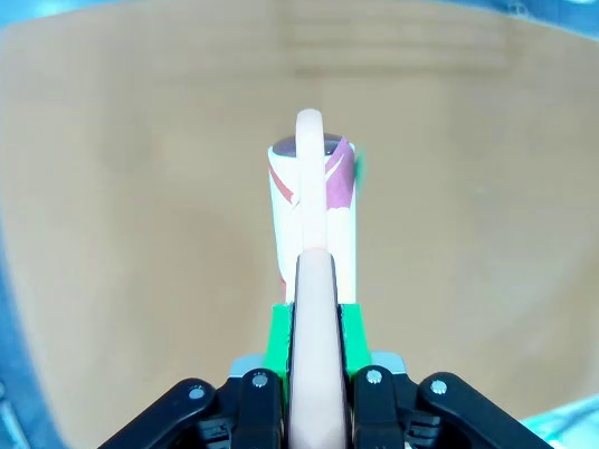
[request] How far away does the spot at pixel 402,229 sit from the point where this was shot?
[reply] Around 44.8 centimetres
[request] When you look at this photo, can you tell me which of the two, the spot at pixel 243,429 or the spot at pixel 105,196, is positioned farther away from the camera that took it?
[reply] The spot at pixel 105,196
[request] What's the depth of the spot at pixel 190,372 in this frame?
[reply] Around 45.9 centimetres
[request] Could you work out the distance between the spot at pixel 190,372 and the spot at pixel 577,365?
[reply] Around 58.9 centimetres
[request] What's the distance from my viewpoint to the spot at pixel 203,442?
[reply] Around 10.4 centimetres
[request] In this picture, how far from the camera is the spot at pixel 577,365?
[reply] Around 52.3 centimetres
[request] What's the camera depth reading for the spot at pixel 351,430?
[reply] Around 10.7 centimetres
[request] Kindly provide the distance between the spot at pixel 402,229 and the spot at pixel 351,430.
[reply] Around 36.1 centimetres
